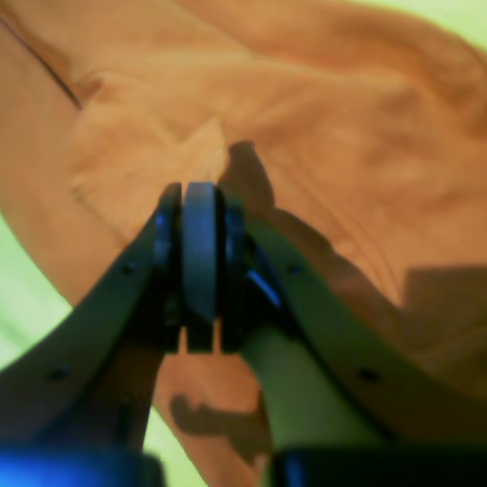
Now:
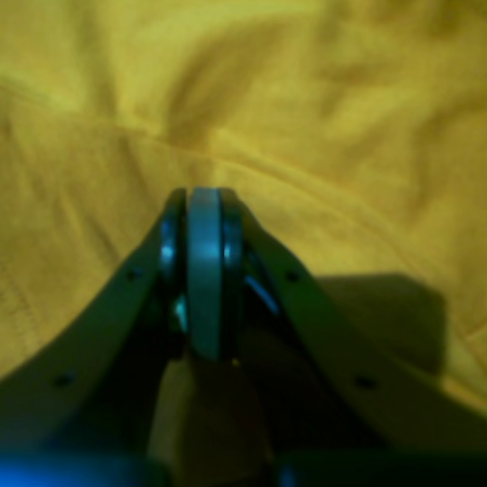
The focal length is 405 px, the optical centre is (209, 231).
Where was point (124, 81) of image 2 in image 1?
[198, 162]
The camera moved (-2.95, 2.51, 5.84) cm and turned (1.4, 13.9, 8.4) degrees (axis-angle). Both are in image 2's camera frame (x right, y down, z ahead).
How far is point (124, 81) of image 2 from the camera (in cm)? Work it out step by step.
In image 1: (198, 162)
Lens distortion: small
Corrected for the turn = (198, 162) rotated by (-1.4, -13.9, -8.4) degrees = (88, 179)
Shift in y = 179 - 81 = 98 px
Pixels from centre = 179 - 231 = -52 px
Depth = (focal length × move down - pixels from centre × move ahead) / shift = (405 × 2.51 - (-52) × 5.84) / 98 = (1016.55 - (-303.68)) / 98 = 1320.23 / 98 = 13.5 cm
